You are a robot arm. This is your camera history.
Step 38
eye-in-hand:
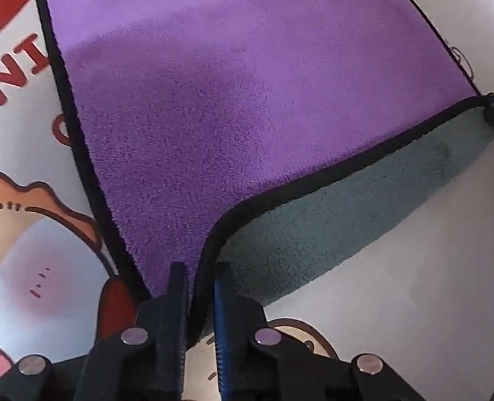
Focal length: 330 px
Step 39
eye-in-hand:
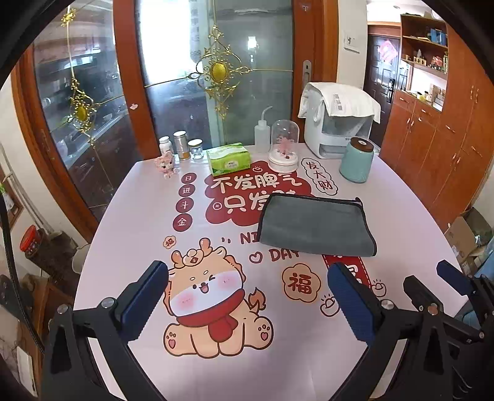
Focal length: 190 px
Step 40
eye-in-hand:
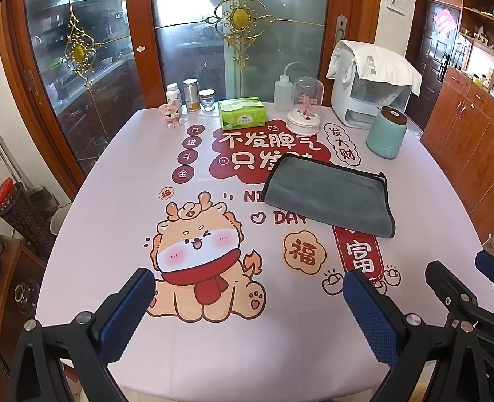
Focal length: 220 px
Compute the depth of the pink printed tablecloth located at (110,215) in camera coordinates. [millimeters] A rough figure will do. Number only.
446
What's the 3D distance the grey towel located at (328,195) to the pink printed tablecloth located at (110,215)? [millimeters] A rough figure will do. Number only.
498
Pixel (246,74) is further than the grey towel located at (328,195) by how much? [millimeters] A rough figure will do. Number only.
279
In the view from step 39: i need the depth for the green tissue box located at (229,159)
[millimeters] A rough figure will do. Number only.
600
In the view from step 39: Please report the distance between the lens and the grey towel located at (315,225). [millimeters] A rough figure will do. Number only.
452
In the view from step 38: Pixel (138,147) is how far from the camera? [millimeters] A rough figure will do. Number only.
145
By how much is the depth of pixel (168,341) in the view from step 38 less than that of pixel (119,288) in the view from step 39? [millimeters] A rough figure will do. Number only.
272
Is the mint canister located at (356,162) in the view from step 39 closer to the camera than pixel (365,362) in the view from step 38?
No.
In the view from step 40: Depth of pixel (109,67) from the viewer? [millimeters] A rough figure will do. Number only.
679
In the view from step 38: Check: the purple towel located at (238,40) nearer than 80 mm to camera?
No.
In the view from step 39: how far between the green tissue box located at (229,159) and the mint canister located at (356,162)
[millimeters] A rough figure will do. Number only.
425
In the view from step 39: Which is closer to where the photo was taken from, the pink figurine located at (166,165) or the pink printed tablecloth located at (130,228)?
pink printed tablecloth
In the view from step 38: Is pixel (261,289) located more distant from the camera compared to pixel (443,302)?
No.
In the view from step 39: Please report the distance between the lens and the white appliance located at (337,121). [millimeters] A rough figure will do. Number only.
597
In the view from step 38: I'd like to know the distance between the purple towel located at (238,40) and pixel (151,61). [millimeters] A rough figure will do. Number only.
51
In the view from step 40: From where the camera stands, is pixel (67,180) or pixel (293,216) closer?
pixel (293,216)
